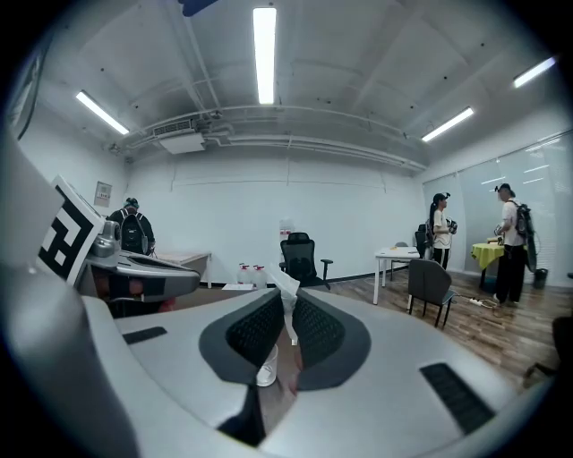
Find the distance between the point at <287, 242> and the camera. (Unit: meters) 2.10 metres
Find the distance between the point at <288, 224> and the camera. (Unit: meters) 2.75 metres
Find the distance between the point at <240, 268> and the camera. (Unit: meters) 2.43 metres
Find the distance between the point at <218, 251> and the camera. (Unit: meters) 2.66 metres
Find the distance between the point at <290, 182> and the camera. (Unit: meters) 2.90 metres
Find the distance between the point at <223, 134> and the camera. (Unit: meters) 2.22 metres
What distance separates the point at <335, 156> from the camera (meters)? 3.05 metres
What distance separates the point at <223, 134> from the point at <290, 182> (meters)? 1.71 metres
